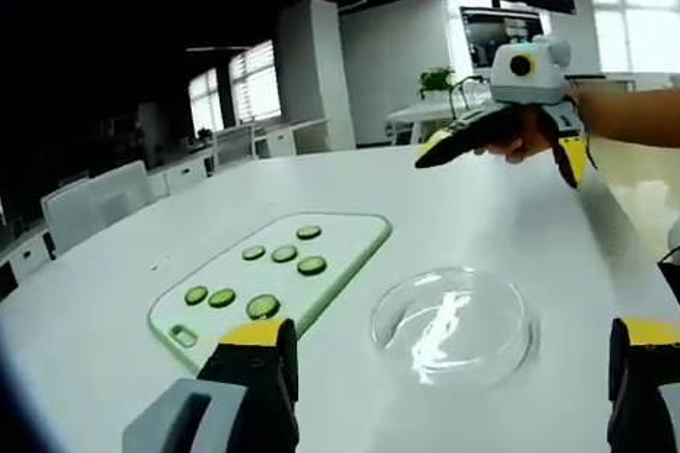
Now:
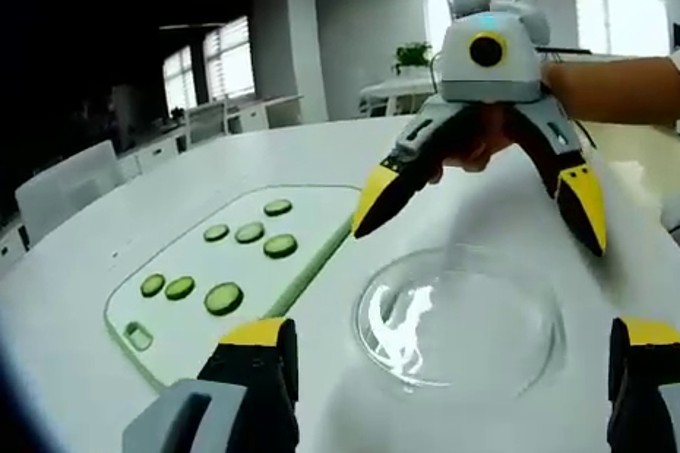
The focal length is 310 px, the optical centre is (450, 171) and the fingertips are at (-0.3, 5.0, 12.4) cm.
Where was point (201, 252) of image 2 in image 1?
[239, 268]
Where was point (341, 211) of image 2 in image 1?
[366, 236]
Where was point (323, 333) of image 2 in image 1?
[347, 335]
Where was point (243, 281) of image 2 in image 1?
[279, 293]
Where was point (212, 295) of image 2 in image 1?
[253, 305]
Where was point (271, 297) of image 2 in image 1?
[303, 307]
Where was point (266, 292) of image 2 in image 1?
[300, 303]
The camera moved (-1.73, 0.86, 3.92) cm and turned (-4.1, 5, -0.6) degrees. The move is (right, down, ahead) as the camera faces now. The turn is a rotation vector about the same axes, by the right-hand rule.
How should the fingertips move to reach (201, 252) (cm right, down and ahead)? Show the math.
In image 1: (239, 268)
Lens distortion: too large to triangulate
Depth by eye ~ 21.2 cm
Right of the camera ~ -23.3 cm
Down from the camera ~ 7.5 cm
From the fingertips = (right, down, depth) - fingertips = (-23.3, 7.5, 21.2) - (-0.3, 5.0, 12.4) = (-23.0, 2.5, 8.8) cm
Between the fingers? no
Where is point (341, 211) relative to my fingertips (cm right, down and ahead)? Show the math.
In image 1: (366, 236)
Lens distortion: small
Corrected for the turn = (366, 236) rotated by (4.1, -5, 0.6) degrees = (337, 214)
Shift in x = 337 - 341 = -4 px, too small to triangulate
Depth by eye ~ 28.5 cm
Right of the camera ~ -10.6 cm
Down from the camera ~ 3.8 cm
From the fingertips = (right, down, depth) - fingertips = (-10.6, 3.8, 28.5) - (-0.3, 5.0, 12.4) = (-10.3, -1.2, 16.1) cm
Between the fingers? no
